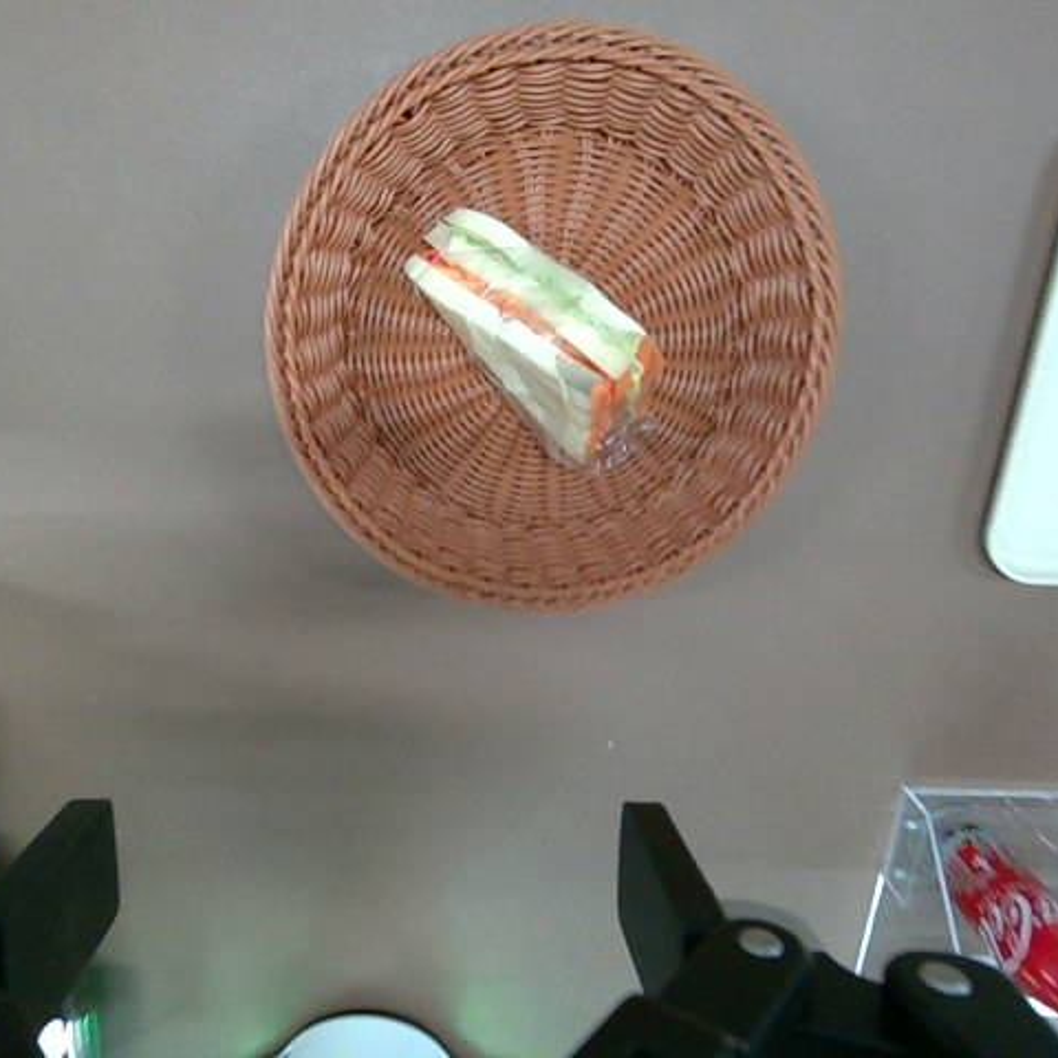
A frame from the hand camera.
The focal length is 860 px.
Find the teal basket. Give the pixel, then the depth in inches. This photo doesn't show any teal basket.
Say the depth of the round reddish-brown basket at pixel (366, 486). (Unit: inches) 19.0 inches.
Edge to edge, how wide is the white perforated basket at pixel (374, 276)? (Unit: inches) I don't see any white perforated basket in this image.
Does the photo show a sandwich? Yes.
